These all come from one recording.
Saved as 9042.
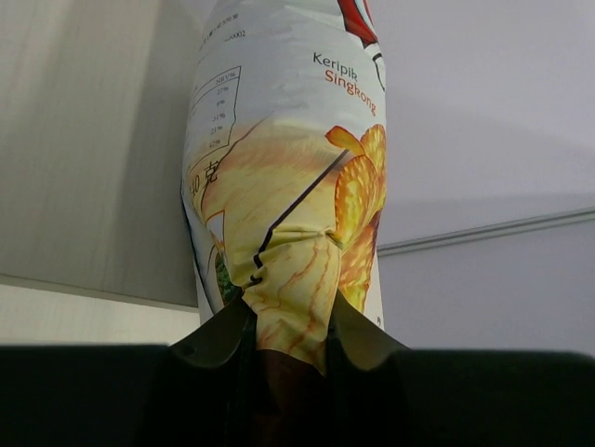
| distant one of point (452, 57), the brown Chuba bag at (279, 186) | Point (452, 57) |
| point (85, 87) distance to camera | 16.6 centimeters |
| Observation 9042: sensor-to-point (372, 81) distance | 15.3 centimeters |
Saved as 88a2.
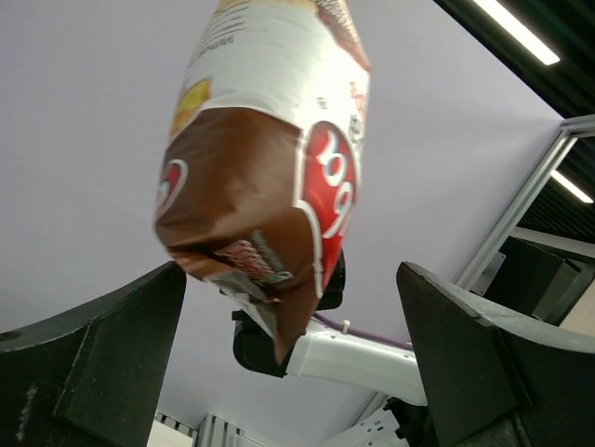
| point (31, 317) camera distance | 68.7 centimeters |
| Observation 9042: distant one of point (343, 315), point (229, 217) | Point (229, 217) |
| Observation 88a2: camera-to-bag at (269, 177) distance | 12.1 centimeters |
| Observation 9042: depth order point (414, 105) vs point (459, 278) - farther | Point (459, 278) |
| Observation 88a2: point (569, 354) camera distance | 6.1 centimeters |
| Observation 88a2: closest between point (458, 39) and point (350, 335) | Point (350, 335) |
